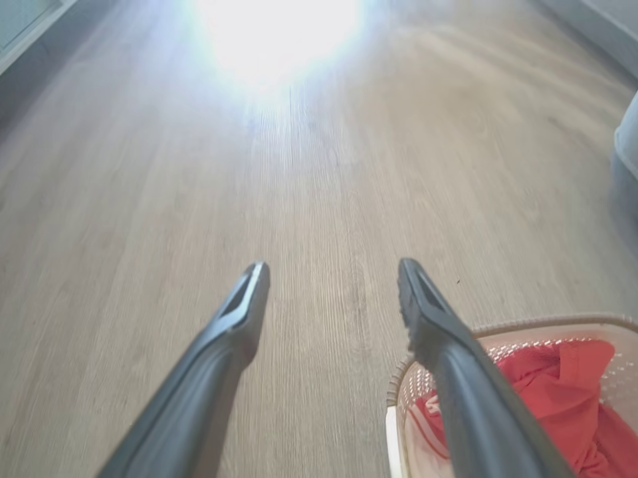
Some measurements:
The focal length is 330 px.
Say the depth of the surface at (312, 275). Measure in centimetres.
58.9 cm
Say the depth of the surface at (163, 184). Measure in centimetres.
82.1 cm
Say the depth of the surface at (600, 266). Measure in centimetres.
48.9 cm
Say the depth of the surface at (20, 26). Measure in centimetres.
109.9 cm
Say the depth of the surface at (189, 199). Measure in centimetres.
76.7 cm
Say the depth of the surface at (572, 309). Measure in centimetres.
46.3 cm
